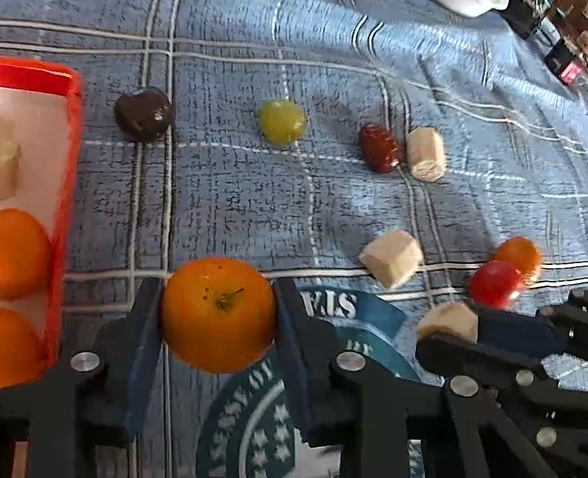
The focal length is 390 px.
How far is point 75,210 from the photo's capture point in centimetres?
15.4

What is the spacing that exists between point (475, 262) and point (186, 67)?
219 millimetres

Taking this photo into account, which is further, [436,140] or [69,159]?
[436,140]

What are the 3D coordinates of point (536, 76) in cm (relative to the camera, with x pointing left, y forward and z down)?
(-33.0, 39.8, -19.1)

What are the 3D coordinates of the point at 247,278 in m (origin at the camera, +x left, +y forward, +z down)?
(0.013, 0.110, 0.012)

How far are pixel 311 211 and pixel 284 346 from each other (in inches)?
4.25

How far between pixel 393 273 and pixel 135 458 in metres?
0.14

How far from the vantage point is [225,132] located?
19.8 cm

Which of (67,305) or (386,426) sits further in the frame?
(67,305)

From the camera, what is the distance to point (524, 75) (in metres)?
0.38

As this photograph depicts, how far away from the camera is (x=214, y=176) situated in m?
0.19

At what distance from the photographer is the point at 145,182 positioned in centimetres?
17.2

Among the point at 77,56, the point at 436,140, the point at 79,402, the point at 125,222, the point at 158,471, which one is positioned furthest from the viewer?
the point at 436,140

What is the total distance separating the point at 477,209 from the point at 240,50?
195 millimetres

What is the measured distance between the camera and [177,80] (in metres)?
0.20

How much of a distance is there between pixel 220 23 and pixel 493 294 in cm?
24.6

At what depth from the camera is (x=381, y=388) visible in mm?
78

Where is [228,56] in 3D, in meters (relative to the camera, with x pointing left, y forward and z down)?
(0.039, 0.224, -0.116)

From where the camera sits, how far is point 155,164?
0.583ft

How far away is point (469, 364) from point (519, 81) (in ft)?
1.23

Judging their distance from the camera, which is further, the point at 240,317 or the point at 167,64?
the point at 167,64

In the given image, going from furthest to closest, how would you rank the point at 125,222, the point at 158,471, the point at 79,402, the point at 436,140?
the point at 436,140 → the point at 125,222 → the point at 158,471 → the point at 79,402

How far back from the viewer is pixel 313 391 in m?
0.08
